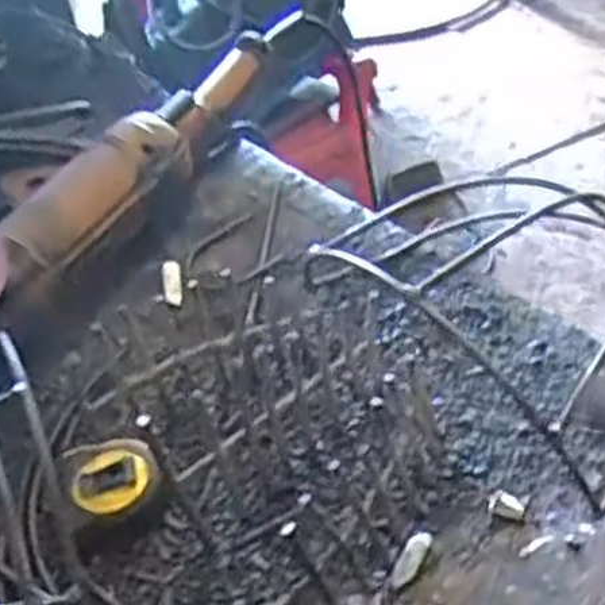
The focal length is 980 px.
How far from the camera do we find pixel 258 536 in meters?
0.529

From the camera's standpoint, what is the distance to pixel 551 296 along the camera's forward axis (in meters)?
1.934

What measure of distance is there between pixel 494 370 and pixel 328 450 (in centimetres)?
11.5

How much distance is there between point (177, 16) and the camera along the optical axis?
176.6 cm

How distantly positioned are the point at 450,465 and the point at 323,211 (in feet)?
0.801

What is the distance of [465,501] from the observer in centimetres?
53.0

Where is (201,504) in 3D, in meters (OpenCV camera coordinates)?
(-0.057, 0.116, 0.556)

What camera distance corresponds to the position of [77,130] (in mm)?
816

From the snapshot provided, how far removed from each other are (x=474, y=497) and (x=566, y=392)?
9.0 cm

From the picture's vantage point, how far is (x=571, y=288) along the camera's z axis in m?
1.896

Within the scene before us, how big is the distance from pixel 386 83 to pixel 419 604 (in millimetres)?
2102

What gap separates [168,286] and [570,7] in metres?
2.270

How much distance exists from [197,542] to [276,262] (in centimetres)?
22.3

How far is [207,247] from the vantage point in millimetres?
707

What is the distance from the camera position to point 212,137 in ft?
2.520

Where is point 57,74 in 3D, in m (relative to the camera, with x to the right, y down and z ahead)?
(-0.198, -0.183, 0.843)

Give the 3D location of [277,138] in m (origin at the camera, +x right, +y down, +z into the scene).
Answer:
(-0.048, -0.343, 2.128)

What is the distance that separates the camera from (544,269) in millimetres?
1906
